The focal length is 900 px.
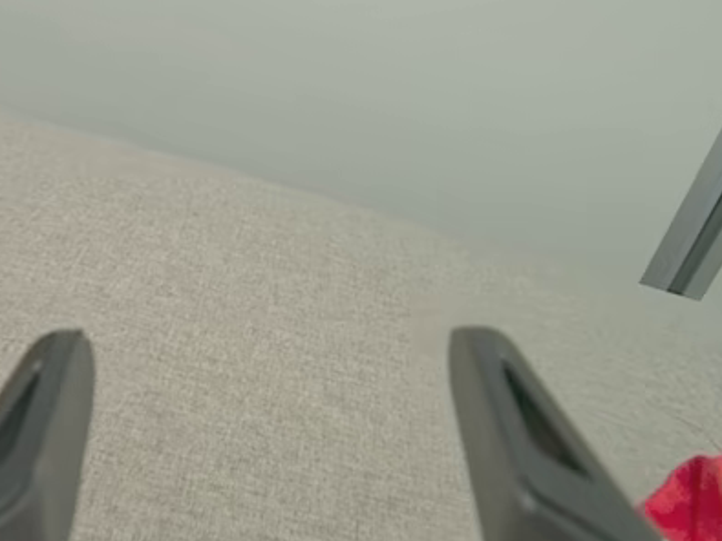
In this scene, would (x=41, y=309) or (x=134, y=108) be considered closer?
(x=41, y=309)

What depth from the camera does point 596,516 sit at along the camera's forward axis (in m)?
0.076

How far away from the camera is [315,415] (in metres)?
0.307

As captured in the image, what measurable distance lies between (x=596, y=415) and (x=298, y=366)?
12.0 cm

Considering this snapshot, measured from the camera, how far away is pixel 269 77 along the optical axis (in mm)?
749

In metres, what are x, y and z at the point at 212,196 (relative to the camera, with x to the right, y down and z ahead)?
(-0.076, -0.039, 0.459)

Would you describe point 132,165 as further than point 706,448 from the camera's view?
Yes

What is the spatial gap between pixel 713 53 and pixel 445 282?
0.433 meters

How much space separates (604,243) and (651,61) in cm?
16.4

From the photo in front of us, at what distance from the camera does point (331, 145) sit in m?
0.776

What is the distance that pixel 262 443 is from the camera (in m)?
0.287

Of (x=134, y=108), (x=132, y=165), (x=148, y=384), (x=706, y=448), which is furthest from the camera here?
(x=134, y=108)

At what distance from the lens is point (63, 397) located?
0.297 ft

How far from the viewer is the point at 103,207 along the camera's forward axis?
0.411m

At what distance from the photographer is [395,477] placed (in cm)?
29.1

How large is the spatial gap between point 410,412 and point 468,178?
490 millimetres

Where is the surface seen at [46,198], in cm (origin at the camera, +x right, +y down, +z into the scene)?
(-14.3, -3.4, 40.2)

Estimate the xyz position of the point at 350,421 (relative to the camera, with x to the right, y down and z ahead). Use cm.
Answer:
(-0.4, 5.1, 31.0)

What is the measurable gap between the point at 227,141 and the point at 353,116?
0.111 metres

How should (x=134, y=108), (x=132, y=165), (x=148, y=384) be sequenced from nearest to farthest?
(x=148, y=384) → (x=132, y=165) → (x=134, y=108)

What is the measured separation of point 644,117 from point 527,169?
4.04 inches

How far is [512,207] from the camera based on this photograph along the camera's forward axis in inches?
31.56
